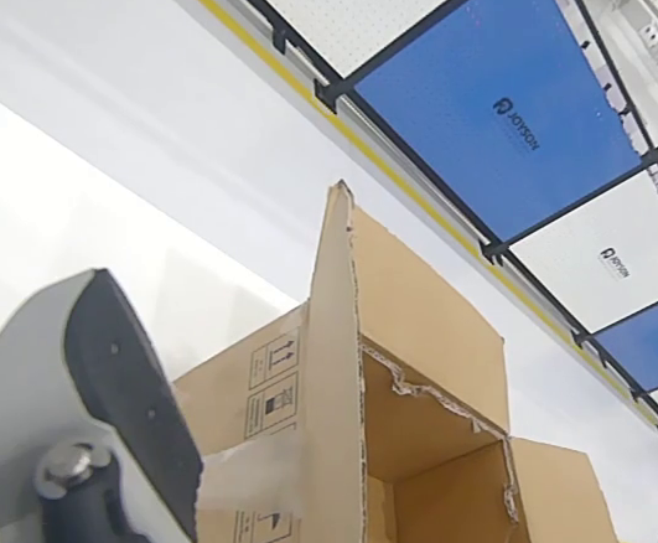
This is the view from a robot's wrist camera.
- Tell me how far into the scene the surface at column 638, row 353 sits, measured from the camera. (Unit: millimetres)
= 4068
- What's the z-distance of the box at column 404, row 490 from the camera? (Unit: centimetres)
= 64.4
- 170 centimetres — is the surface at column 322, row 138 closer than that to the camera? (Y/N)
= N
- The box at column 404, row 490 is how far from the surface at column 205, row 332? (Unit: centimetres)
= 27.9
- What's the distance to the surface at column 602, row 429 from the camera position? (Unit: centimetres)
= 365.2
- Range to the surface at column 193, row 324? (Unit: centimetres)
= 57.7
